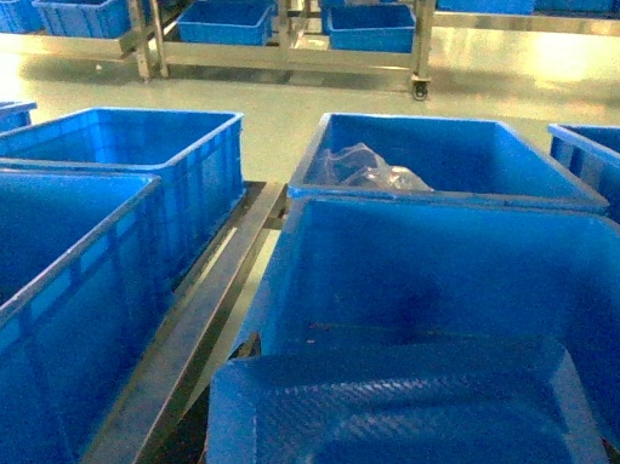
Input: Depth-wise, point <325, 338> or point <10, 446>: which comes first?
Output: Point <10, 446>.
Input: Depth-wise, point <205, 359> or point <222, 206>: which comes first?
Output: Point <205, 359>.
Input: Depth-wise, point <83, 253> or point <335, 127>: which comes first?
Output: Point <83, 253>.
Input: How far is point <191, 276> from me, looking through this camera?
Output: 0.682 metres.
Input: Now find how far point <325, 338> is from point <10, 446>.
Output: 0.317 metres.
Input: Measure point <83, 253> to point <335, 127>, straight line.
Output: 0.638 metres.
